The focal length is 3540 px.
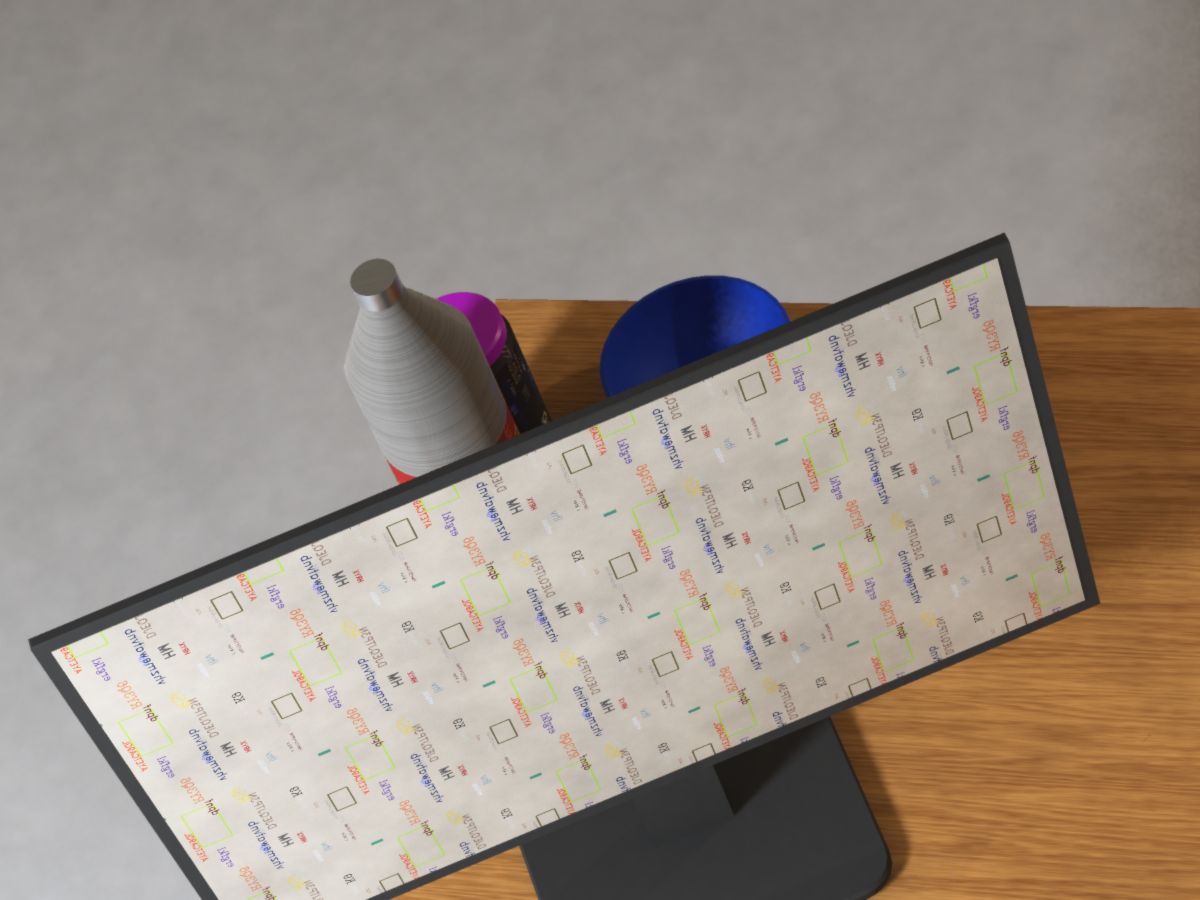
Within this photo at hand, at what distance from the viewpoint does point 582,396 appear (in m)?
2.534

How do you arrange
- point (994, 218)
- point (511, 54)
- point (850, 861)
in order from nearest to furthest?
point (850, 861)
point (994, 218)
point (511, 54)

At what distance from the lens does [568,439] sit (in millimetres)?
1946

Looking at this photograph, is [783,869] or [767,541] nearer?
[767,541]

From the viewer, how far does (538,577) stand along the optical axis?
6.647 feet

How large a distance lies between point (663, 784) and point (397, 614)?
0.918ft

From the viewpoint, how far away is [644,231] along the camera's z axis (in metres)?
3.431

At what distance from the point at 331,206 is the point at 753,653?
1506 millimetres

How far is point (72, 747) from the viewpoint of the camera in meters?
3.233

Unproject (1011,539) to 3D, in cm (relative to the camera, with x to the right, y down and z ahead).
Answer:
(24.8, 5.4, 213.6)

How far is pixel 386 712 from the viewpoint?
6.808 feet

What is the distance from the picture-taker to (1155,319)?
2.446 m

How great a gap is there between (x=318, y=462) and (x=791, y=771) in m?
1.157

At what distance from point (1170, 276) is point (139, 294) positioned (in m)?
1.032

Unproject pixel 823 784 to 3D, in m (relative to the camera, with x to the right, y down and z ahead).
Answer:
(0.144, 0.215, 2.278)

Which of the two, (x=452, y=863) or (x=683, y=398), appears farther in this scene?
(x=452, y=863)

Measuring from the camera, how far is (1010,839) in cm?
223.1

